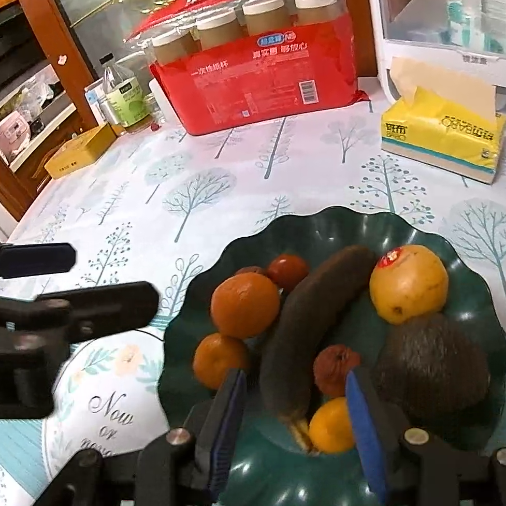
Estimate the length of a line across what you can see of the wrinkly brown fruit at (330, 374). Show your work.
True size ≈ 3.2 cm
Edges: (321, 393), (345, 345)
Apparent size = √((345 - 321)² + (393 - 345)²) = 54 px
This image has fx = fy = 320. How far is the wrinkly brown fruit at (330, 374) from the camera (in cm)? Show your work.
Depth = focal length × true size / apparent size = 320 × 3.2 / 54 = 19.0 cm
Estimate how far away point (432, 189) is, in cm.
28.7
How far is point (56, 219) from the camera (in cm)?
44.0
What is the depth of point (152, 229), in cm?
34.2
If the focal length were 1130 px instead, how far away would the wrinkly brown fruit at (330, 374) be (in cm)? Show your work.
Depth = focal length × true size / apparent size = 1130 × 3.2 / 54 = 67.0 cm
